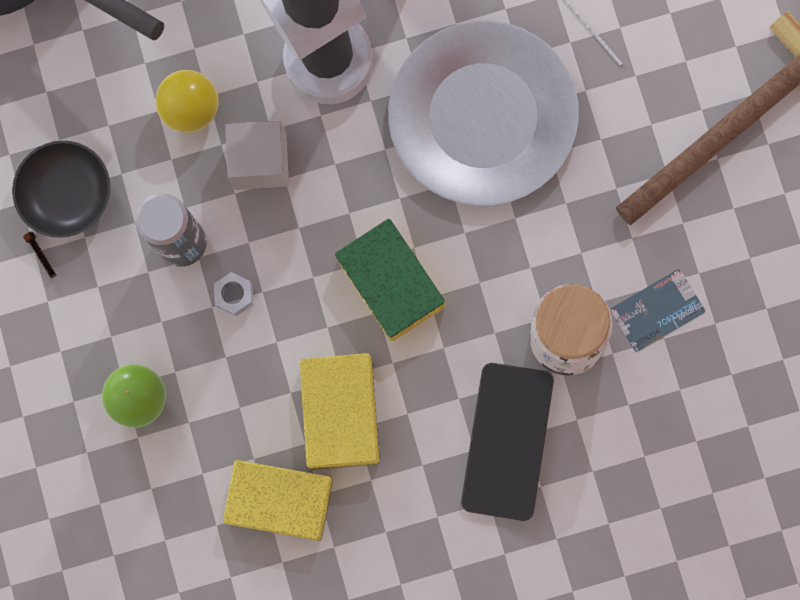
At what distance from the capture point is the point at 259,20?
2.03 meters

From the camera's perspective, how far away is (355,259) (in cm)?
194.3

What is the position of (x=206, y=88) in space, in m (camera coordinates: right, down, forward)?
(-0.204, -0.223, 1.960)

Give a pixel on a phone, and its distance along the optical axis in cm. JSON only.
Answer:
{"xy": [507, 441], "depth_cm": 193.4}

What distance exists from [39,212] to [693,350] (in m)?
0.71

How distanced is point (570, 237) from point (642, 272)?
84 millimetres

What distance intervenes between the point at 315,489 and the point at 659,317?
1.319 ft

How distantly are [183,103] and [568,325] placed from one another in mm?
471

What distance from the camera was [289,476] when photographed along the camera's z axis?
192.1 centimetres

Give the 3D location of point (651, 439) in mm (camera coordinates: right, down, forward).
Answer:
(261, 145, 1935)

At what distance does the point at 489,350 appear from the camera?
195.8 cm

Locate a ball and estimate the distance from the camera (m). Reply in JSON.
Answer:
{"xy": [187, 101], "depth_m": 1.948}

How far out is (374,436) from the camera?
191.8 cm

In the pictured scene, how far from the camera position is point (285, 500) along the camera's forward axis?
1.92m

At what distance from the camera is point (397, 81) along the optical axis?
1990 millimetres

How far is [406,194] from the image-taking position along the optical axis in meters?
1.99
